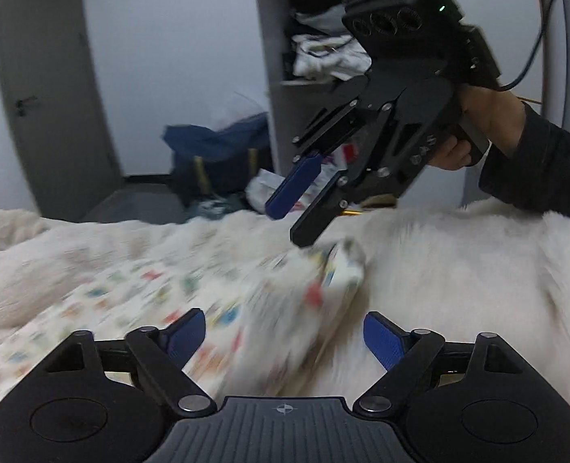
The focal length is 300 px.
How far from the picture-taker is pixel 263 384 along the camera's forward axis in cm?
13.9

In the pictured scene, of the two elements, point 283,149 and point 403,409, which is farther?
point 283,149

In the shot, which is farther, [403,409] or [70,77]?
[70,77]

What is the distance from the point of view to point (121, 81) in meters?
1.737

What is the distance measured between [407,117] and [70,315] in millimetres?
308

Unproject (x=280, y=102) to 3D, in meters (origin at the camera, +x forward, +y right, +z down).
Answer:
(1.167, -0.016, -0.527)

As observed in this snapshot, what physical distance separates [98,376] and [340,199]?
0.154 meters

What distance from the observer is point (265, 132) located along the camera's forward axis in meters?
1.333

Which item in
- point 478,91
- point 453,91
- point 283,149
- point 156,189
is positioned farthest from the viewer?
point 156,189

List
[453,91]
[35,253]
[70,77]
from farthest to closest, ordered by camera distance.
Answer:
[70,77], [35,253], [453,91]

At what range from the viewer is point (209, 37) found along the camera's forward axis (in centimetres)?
146.3

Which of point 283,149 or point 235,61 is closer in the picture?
point 283,149

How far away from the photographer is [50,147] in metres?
1.479

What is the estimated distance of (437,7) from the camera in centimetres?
12.9

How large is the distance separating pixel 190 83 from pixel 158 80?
25.5 centimetres

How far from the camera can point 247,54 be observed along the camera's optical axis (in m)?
1.476

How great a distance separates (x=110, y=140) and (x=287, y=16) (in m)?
1.601

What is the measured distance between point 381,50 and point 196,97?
1.768m

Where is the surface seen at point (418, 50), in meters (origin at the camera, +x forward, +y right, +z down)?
(0.164, 0.089, -0.123)

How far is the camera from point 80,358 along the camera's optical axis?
72mm

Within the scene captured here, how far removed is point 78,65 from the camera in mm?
1531

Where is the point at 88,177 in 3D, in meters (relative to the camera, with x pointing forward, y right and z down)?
(1.808, -1.387, -0.398)

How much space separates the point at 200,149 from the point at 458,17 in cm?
128.3
